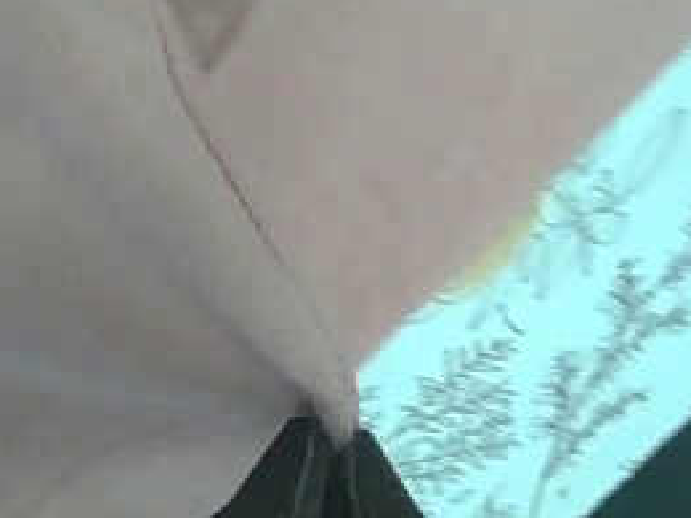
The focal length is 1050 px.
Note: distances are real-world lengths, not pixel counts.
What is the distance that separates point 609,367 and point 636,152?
60mm

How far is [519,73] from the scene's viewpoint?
20.0cm

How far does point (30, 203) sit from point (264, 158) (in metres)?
0.04

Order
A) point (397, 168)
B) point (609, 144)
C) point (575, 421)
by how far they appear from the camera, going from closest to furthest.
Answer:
point (397, 168) → point (609, 144) → point (575, 421)

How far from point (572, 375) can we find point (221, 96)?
124 mm

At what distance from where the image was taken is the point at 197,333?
7.02 inches

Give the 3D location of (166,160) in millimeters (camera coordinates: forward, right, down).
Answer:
(167, -29, -15)

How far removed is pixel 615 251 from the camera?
0.24 metres

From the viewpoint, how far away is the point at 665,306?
0.25 meters

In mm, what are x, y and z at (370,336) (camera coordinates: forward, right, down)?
(217, 5, 16)

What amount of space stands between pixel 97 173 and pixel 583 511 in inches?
7.16

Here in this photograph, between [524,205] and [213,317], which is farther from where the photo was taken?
[524,205]

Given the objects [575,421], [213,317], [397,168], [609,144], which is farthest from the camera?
[575,421]

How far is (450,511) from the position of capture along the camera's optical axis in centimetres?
26.1

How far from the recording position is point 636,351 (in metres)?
0.26

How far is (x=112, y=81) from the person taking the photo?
15.8 cm

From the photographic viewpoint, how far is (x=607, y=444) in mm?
274

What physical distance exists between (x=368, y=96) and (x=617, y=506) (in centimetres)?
16.1

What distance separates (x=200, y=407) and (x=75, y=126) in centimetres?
5.6

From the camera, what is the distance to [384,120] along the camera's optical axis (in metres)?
0.19

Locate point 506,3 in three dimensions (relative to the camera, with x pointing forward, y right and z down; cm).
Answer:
(19.1, 2.9, -4.6)

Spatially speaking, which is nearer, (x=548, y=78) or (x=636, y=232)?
(x=548, y=78)
